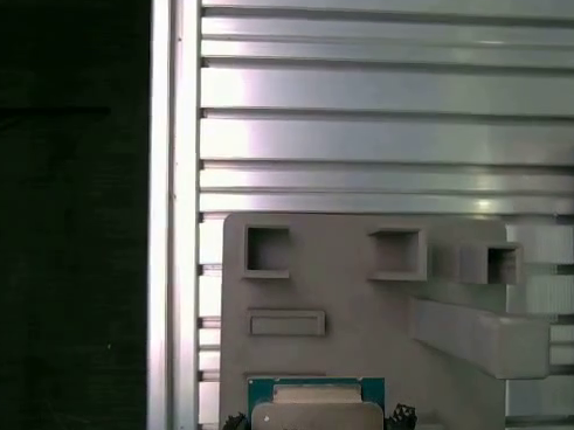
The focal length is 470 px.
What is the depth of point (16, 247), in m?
1.15
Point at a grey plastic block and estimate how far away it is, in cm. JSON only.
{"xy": [505, 345], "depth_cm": 21.3}
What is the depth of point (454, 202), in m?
0.36
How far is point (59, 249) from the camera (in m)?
1.16
